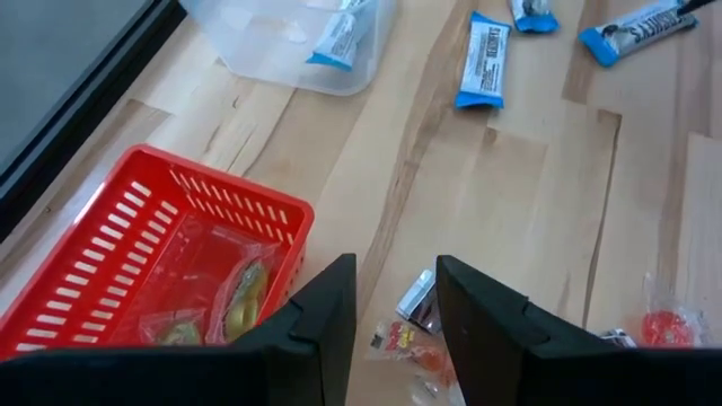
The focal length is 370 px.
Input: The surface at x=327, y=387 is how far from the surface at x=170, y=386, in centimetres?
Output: ~3.4 centimetres
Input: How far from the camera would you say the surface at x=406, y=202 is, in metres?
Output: ~0.238 metres
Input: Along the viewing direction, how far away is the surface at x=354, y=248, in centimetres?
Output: ~22.7 centimetres
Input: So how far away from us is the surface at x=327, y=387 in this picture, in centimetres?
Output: ~6.4 centimetres
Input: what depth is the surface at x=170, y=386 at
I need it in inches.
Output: ~1.4 inches
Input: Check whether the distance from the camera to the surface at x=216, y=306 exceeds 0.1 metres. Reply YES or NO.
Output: YES
